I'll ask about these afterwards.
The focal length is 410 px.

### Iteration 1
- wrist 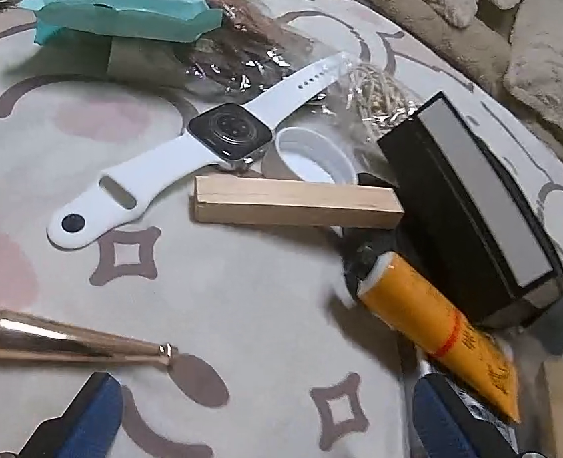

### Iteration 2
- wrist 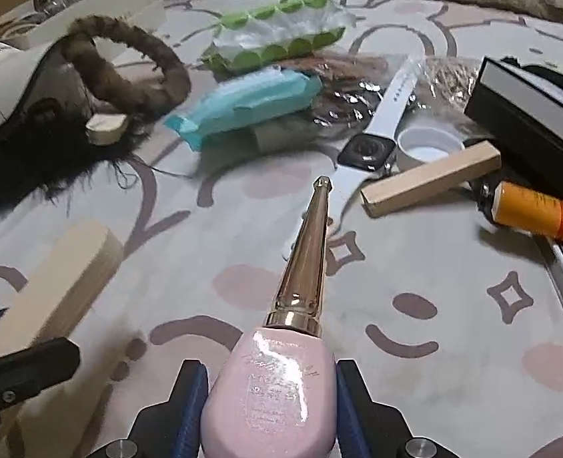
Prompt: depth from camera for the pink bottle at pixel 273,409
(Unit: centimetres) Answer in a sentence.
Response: From where the picture was taken, the pink bottle at pixel 273,409 is about 8.2 cm away.

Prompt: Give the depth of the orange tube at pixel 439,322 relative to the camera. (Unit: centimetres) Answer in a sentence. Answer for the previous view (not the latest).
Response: In camera coordinates, the orange tube at pixel 439,322 has a depth of 15.3 cm.

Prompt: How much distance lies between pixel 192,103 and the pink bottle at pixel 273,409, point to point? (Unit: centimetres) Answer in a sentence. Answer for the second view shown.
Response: The 3D distance between pixel 192,103 and the pink bottle at pixel 273,409 comes to 37.9 cm.

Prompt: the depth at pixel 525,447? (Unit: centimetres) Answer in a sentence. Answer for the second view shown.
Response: From the look of it, pixel 525,447 is 13.1 cm from the camera.

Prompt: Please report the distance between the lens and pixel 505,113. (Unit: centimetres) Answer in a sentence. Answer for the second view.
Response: The distance from the camera to pixel 505,113 is 23.4 cm.

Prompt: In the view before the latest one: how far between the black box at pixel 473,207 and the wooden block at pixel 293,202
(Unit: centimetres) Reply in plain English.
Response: Straight-line distance, the black box at pixel 473,207 to the wooden block at pixel 293,202: 8.3 cm.

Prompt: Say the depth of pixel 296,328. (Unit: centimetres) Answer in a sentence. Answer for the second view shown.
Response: Relative to the camera, pixel 296,328 sits at a depth of 10.2 cm.

